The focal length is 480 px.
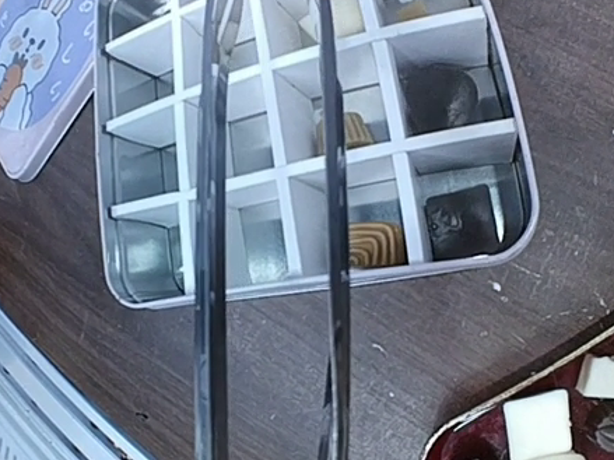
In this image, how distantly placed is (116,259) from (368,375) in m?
0.129

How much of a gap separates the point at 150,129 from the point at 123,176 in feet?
0.087

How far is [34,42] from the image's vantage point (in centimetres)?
31.2

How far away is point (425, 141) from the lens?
0.161m

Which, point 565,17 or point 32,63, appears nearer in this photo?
point 565,17

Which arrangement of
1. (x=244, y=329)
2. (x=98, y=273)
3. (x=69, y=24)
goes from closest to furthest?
(x=244, y=329), (x=98, y=273), (x=69, y=24)

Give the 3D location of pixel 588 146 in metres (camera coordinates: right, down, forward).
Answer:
(0.126, -0.039, 0.186)

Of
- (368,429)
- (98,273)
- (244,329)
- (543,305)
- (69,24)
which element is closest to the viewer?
(543,305)

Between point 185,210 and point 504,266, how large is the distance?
0.458 feet

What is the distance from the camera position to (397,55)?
0.595ft

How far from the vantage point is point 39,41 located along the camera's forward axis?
309mm

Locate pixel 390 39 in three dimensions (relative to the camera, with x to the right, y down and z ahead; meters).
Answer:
(0.033, -0.073, 0.171)

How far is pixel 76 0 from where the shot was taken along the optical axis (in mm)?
297

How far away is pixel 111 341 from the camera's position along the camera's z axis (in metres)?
0.270

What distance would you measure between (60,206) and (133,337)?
109mm

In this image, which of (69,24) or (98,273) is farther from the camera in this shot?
(69,24)

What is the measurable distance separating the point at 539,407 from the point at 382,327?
80 mm

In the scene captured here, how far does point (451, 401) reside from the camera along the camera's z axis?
20.0 centimetres

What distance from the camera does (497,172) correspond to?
199mm

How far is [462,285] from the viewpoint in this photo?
0.664 ft

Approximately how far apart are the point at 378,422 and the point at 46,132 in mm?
280

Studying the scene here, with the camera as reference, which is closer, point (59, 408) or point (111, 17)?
point (111, 17)

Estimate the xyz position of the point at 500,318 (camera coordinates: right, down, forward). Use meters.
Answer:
(0.085, 0.037, 0.195)
